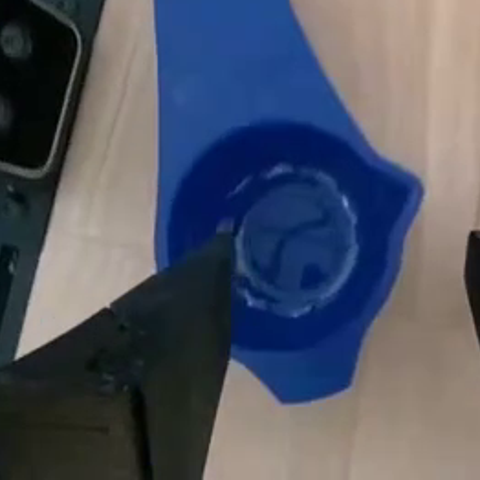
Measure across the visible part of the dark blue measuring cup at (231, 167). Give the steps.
Real span ≈ 4.9 cm
Edges: (155, 214), (340, 102)
Span in pixels = √((340 - 155)² + (214 - 102)²) = 216 px
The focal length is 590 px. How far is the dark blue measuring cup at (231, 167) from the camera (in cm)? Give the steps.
Distance = focal length × real span / span in pixels = 590 × 4.9 / 216 = 13.4 cm
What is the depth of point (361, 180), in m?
0.130
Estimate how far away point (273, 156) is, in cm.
14.0
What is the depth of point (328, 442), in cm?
13.6
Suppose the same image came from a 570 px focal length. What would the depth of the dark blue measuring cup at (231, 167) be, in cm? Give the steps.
Distance = focal length × real span / span in pixels = 570 × 4.9 / 216 = 12.9 cm
